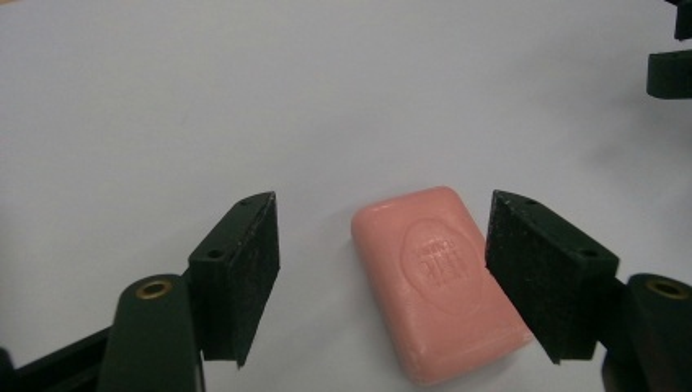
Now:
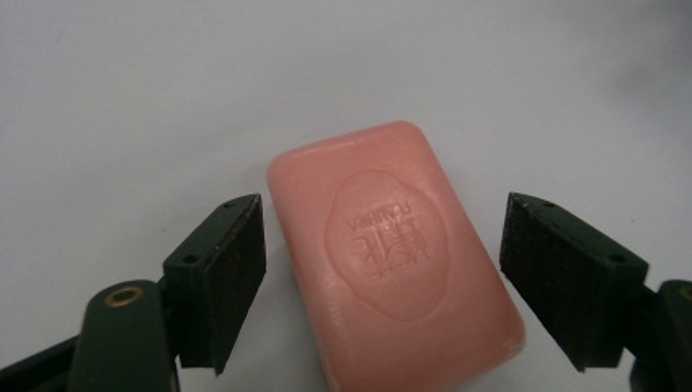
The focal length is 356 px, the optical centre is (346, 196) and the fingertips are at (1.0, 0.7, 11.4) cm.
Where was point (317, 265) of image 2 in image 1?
[396, 279]
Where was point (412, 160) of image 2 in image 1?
[452, 212]
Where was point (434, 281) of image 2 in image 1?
[474, 290]
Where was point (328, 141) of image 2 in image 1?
[395, 198]
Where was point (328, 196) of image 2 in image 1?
[400, 235]
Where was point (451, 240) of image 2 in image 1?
[482, 265]
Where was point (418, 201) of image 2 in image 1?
[459, 239]
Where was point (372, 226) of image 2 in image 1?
[430, 254]
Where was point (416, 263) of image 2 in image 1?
[461, 279]
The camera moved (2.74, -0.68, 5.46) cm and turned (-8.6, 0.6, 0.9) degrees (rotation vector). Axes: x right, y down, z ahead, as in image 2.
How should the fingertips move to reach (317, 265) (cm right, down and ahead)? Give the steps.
In image 1: (396, 279)
Lens distortion: small
Without the rotation = (396, 279) rotated by (8.6, -0.6, -0.9) degrees = (392, 223)
Parallax in x = 392 - 317 = 75 px
Pixels from centre = 392 - 346 = 46 px
Depth = (focal length * move right - pixels from centre * move ahead) / parallax = (356 * 2.74 - 46 * 5.46) / 75 = (975.44 - 251.16) / 75 = 724.28 / 75 = 9.7 cm
Right of the camera = (x - centre x) * depth / focal length = (317 - 346) * 9.7 / 356 = -0.8 cm
Down from the camera = (y - centre y) * depth / focal length = (265 - 196) * 9.7 / 356 = 1.9 cm
Offset = (right, down, depth) - fingertips = (-0.8, 1.9, 9.7) - (1.0, 0.7, 11.4) = (-1.8, 1.2, -1.7) cm
Between the fingers? yes
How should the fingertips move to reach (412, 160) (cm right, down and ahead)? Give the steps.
In image 1: (452, 212)
Lens distortion: small
Without the rotation = (452, 212) rotated by (8.6, -0.6, -0.9) degrees = (448, 157)
Parallax in x = 448 - 412 = 36 px
Pixels from centre = 448 - 346 = 102 px
Depth = (focal length * move right - pixels from centre * move ahead) / parallax = (356 * 2.74 - 102 * 5.46) / 36 = (975.44 - 556.92) / 36 = 418.52 / 36 = 11.6 cm
Right of the camera = (x - centre x) * depth / focal length = (412 - 346) * 11.6 / 356 = 2.2 cm
Down from the camera = (y - centre y) * depth / focal length = (160 - 196) * 11.6 / 356 = -1.2 cm
Offset = (right, down, depth) - fingertips = (2.2, -1.2, 11.6) - (1.0, 0.7, 11.4) = (1.2, -1.9, 0.2) cm
Between the fingers? maybe
